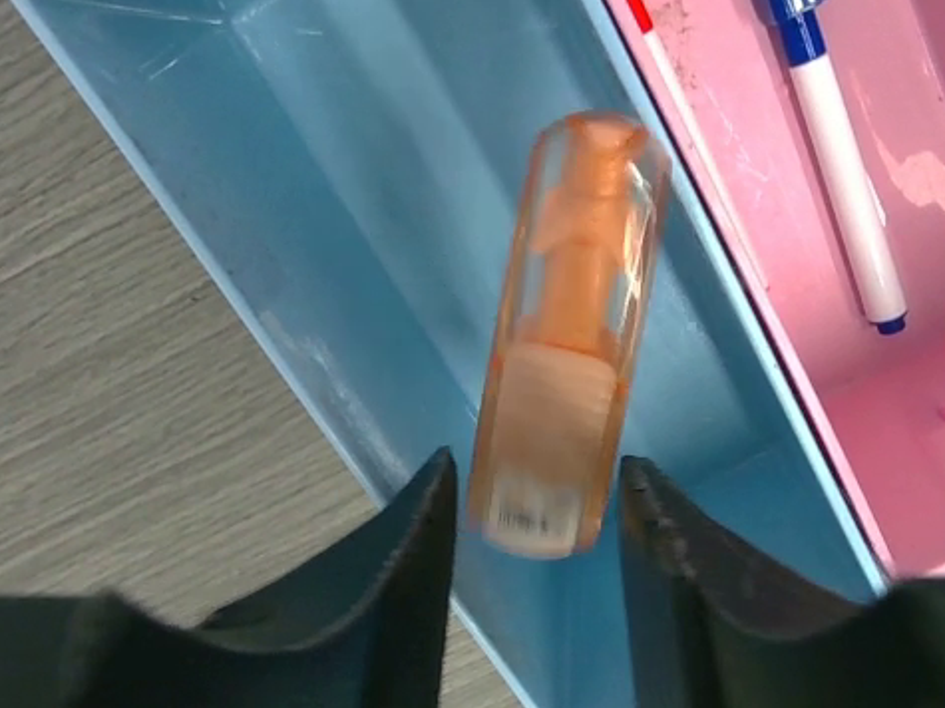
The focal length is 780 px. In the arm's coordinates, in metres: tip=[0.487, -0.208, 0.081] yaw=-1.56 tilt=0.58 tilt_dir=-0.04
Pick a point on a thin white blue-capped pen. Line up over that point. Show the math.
Thin white blue-capped pen: at (792, 22)
Spot straight below the gripper: (545, 461)
Gap right in the picture ≈ 0.055 m
Gap up in the picture ≈ 0.083 m
Picture right, in the arm's axes = (cos(yaw), sin(yaw)) = (cos(-1.56), sin(-1.56)) = (0.011, -1.000)
Picture up, in the arm's axes = (-sin(yaw), cos(yaw)) = (1.000, 0.011)
Move = gap right × picture right + gap up × picture up = 0.055 × (0.011, -1.000) + 0.083 × (1.000, 0.011) = (0.084, -0.054) m
Goal = tip + move = (0.487, -0.208) + (0.084, -0.054) = (0.571, -0.262) m
Length of the move = √(0.084² + (-0.054)²) = 0.100 m
Lined up to begin with (within 0.02 m)? 0.100 ≥ 0.02, so no
